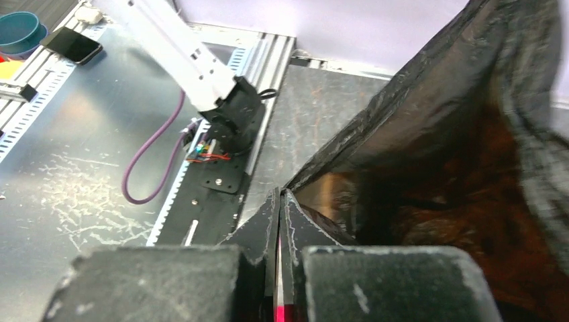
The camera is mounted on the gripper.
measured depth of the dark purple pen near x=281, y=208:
Not found.
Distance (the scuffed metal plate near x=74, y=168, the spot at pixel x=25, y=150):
117 mm.
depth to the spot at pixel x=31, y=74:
646 mm.
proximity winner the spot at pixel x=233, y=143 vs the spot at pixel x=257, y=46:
The spot at pixel x=233, y=143.
